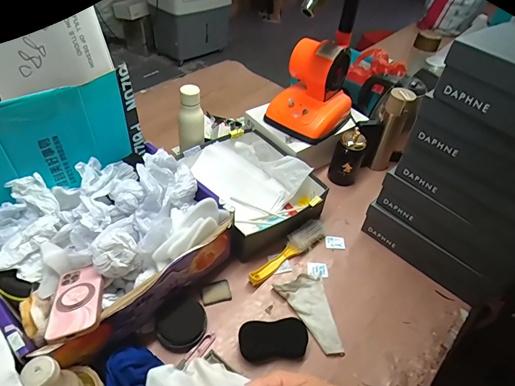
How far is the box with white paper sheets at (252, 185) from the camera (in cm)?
89.6
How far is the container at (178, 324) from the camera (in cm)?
66.5
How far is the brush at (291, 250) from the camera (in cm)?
79.7
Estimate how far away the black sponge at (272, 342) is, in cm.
65.8
